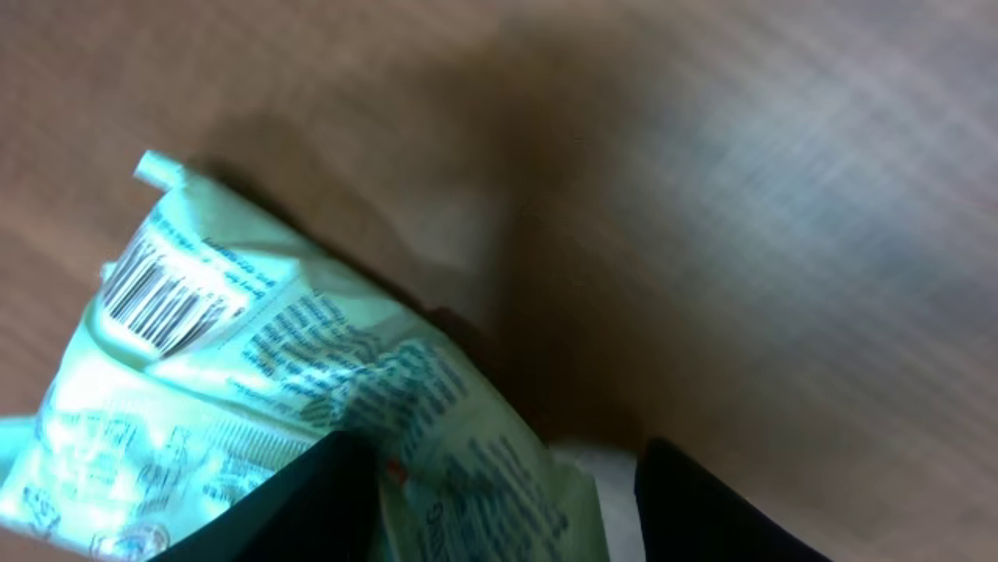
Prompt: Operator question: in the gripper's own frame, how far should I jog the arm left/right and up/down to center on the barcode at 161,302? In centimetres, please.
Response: left by 6.3; up by 2.8

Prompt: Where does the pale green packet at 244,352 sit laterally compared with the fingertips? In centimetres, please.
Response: left by 4.6

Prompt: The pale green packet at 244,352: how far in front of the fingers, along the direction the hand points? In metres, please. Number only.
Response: 0.006

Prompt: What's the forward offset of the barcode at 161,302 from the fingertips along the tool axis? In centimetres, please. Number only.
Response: 1.2

